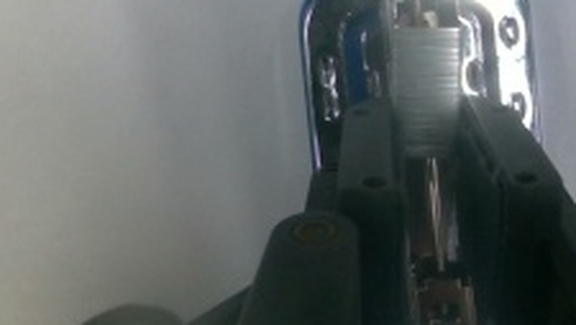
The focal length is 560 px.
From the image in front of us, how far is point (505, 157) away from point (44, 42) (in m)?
0.131

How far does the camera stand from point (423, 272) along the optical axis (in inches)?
4.00

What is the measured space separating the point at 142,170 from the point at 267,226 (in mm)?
37

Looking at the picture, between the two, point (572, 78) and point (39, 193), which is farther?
point (39, 193)

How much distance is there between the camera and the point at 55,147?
0.535 ft

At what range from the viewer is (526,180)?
7.2 cm

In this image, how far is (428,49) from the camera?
0.092 metres

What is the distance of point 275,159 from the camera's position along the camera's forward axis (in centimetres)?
15.1

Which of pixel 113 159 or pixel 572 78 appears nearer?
pixel 572 78

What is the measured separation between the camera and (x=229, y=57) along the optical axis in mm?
150

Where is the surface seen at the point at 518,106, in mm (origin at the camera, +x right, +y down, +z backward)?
(53, -13, -121)

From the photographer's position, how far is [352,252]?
0.067 m

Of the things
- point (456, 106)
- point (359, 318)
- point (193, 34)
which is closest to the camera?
point (359, 318)

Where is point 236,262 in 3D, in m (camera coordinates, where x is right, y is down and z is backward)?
(-0.013, 0.027, -0.157)

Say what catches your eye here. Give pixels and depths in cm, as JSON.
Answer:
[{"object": "stapler", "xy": [339, 44], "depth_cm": 12.8}]

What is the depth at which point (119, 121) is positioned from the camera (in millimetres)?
158

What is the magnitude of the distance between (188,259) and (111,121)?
43 millimetres

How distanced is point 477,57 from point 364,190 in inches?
2.45
